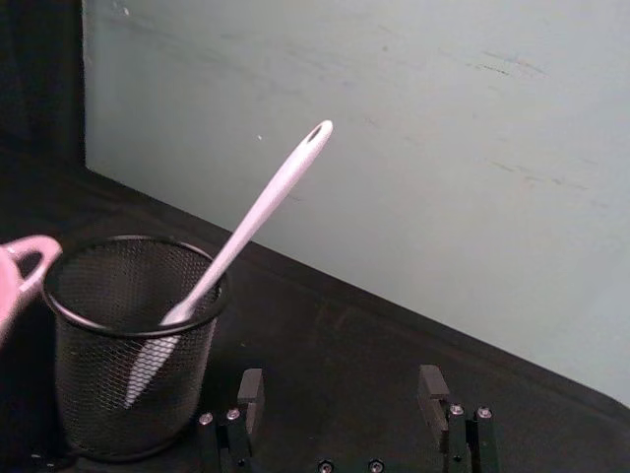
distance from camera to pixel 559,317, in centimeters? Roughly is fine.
69 centimeters

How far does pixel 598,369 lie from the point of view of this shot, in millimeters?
705 millimeters

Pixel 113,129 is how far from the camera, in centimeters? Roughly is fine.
85 centimeters

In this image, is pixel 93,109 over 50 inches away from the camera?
no

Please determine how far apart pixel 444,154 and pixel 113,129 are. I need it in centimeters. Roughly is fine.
70 centimeters

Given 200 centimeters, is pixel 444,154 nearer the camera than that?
yes

